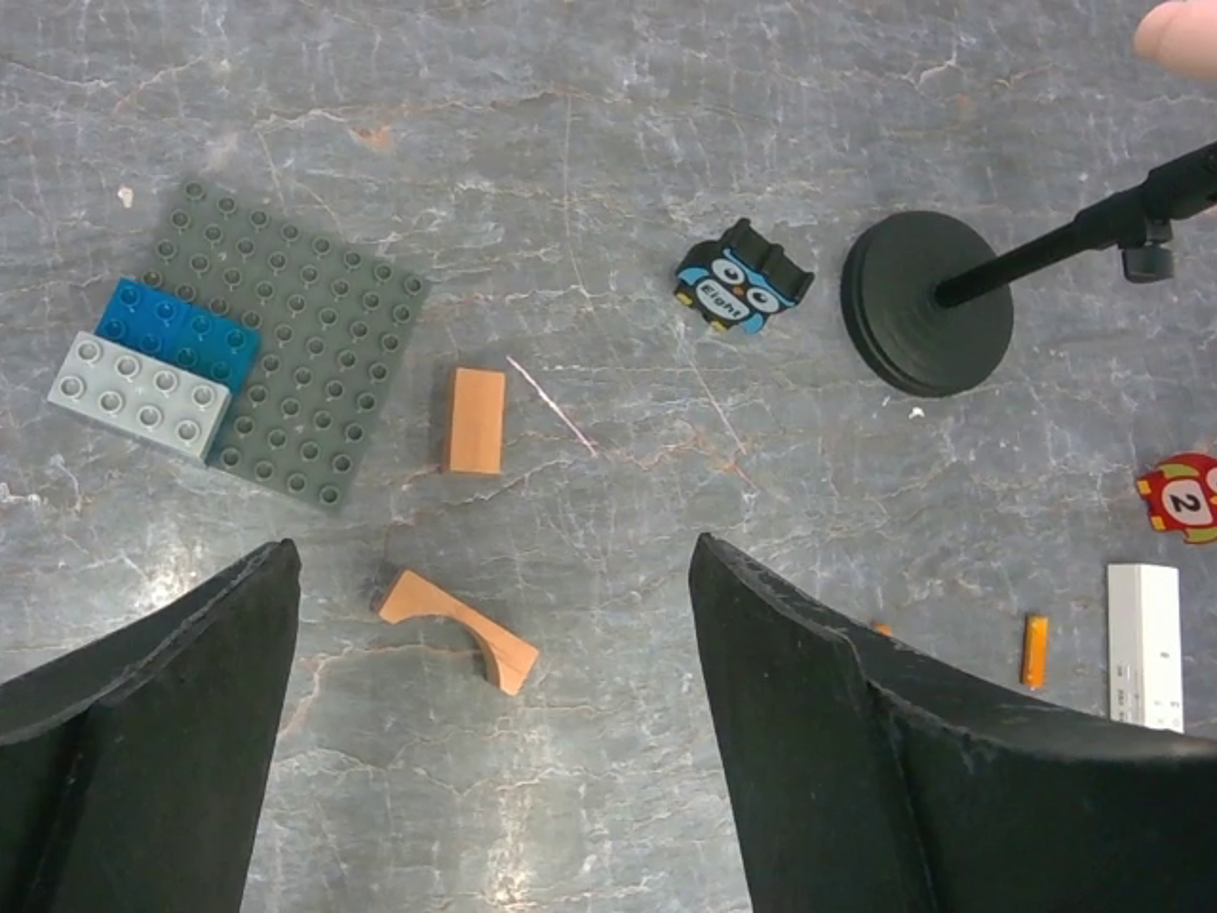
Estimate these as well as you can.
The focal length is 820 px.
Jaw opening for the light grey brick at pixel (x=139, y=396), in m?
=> Something like 0.031 m.
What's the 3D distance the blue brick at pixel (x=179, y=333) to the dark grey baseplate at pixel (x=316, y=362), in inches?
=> They're about 2.5 in apart.
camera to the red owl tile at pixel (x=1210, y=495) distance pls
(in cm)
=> I'd estimate 49.0 cm.
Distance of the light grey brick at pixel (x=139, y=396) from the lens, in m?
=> 0.336 m or so.
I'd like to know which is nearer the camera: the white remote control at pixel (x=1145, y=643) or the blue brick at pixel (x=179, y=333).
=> The blue brick is nearer.
